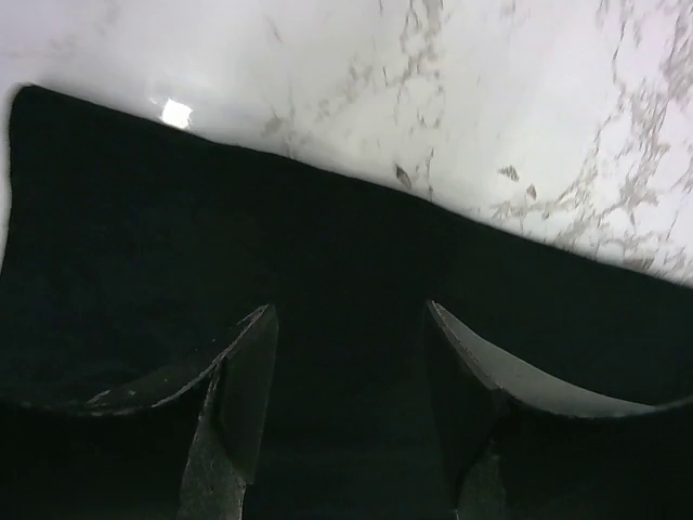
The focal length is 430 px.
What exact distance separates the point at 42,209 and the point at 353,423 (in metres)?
0.203

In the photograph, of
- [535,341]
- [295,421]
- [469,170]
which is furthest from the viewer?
[535,341]

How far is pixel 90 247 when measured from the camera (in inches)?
7.70

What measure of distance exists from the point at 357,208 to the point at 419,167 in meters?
0.039

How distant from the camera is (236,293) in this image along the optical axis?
8.70 inches

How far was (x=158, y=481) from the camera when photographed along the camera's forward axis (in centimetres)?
6.2

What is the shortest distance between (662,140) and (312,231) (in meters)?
0.222

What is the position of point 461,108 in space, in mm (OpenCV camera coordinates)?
(57, -79, 219)

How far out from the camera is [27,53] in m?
0.166

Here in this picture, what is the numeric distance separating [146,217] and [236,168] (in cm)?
4.8

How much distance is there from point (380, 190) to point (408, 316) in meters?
0.079

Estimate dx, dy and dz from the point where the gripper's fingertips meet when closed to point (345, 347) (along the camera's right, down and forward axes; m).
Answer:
(-0.002, 0.031, 0.099)

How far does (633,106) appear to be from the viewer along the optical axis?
0.244 m

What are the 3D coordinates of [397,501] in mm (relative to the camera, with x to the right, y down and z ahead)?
(32, 169, 297)

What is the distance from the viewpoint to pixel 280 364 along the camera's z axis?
24.1cm

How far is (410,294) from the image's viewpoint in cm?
24.7

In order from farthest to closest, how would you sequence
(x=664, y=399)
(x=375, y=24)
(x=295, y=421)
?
(x=664, y=399), (x=295, y=421), (x=375, y=24)

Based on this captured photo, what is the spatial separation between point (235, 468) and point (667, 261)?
0.317 m

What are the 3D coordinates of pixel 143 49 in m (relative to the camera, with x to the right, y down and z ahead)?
(-0.087, -0.089, 0.175)

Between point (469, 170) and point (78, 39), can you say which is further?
point (469, 170)

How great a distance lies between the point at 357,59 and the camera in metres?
0.198

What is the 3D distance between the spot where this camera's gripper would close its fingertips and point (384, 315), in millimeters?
102

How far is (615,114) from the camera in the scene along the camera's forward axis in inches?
9.56

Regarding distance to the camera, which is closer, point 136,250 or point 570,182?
point 136,250

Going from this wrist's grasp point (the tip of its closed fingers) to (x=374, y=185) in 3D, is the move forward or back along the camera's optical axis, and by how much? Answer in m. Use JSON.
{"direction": "forward", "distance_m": 0.069}

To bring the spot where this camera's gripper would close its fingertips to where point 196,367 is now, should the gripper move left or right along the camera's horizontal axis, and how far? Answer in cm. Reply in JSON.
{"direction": "left", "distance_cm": 3.2}

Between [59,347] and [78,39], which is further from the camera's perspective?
[59,347]
